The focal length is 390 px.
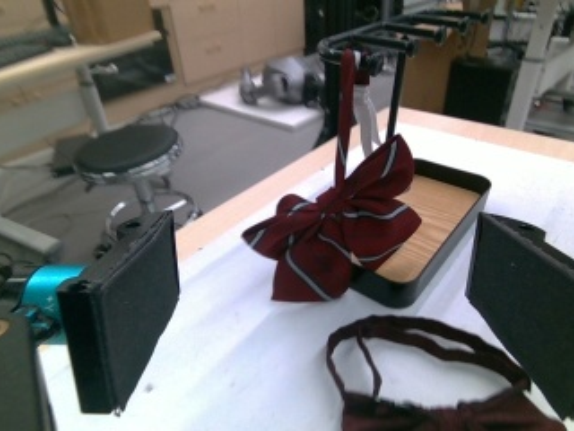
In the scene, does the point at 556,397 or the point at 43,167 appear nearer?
the point at 556,397

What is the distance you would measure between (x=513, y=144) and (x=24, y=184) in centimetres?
206.4

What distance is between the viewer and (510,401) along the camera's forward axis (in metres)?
0.229

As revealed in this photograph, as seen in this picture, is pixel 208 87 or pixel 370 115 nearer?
pixel 370 115

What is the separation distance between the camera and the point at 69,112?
1682 millimetres

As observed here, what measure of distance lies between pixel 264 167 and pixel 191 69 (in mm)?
1271

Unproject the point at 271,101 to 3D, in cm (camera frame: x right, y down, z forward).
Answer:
(-9.8, -73.2, 250.2)

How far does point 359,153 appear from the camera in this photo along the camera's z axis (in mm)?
545

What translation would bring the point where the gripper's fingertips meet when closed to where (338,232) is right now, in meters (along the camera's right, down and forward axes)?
(0.029, 0.005, 0.176)

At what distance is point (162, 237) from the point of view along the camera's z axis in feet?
0.294

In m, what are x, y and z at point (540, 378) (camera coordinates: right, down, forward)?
(0.050, 0.032, 0.076)

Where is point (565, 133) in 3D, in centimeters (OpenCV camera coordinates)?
(130.8, -38.3, 181.7)

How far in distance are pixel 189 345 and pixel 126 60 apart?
2.500 meters

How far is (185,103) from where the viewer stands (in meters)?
2.642

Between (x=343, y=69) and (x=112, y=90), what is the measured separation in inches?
98.70

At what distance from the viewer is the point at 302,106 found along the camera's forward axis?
94.12 inches

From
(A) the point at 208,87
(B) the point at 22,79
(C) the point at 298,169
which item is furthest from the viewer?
(A) the point at 208,87

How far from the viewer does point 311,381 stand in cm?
26.7

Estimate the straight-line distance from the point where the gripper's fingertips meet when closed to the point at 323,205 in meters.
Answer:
0.164

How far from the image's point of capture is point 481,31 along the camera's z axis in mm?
2216

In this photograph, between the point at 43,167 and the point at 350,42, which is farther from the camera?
the point at 43,167

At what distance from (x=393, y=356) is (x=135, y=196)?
155.6 centimetres

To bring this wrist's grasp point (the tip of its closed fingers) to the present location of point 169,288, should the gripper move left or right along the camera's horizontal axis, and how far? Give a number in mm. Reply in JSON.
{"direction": "left", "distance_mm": 38}

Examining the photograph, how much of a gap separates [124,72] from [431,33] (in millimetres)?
2504

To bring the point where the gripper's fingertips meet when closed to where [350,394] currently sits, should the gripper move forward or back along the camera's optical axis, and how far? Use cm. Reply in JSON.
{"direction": "forward", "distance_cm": 12.7}

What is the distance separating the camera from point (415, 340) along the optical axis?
27.8cm

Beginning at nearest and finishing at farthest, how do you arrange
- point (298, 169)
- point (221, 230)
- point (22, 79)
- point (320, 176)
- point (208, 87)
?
point (221, 230) < point (320, 176) < point (298, 169) < point (22, 79) < point (208, 87)
